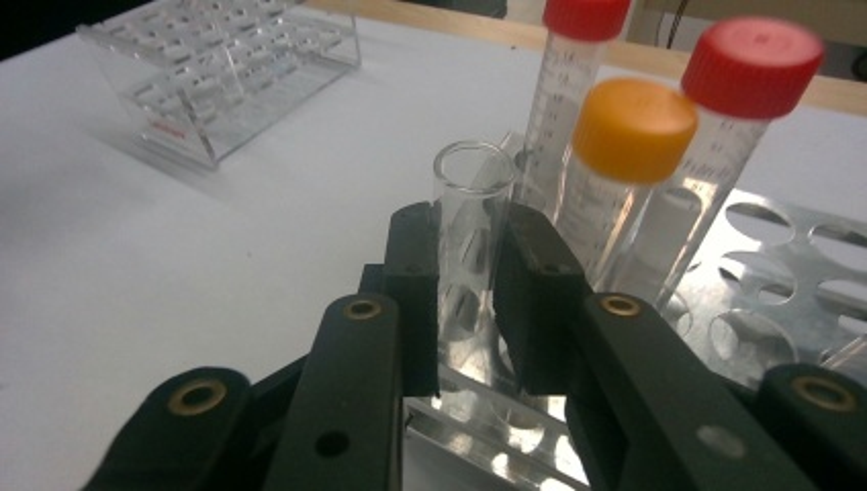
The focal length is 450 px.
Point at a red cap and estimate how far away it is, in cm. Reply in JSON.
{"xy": [757, 56], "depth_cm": 8.0}
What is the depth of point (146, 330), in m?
0.202
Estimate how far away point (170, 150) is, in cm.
29.8
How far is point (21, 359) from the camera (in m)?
0.194
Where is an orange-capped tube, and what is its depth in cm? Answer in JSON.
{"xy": [636, 125], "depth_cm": 7.8}
